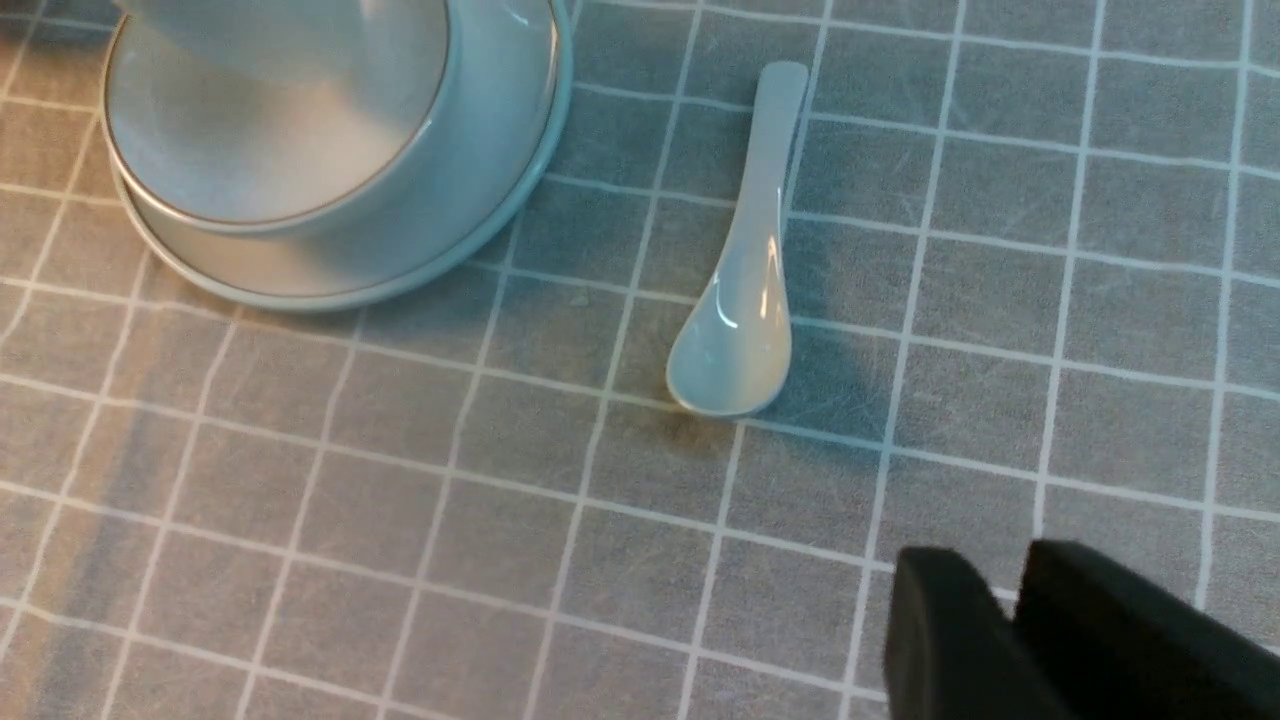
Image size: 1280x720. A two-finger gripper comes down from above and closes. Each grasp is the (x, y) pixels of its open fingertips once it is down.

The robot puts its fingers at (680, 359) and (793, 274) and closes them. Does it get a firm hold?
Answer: No

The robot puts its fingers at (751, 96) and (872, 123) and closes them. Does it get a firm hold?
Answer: No

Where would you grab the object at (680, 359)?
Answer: [[667, 259], [842, 298]]

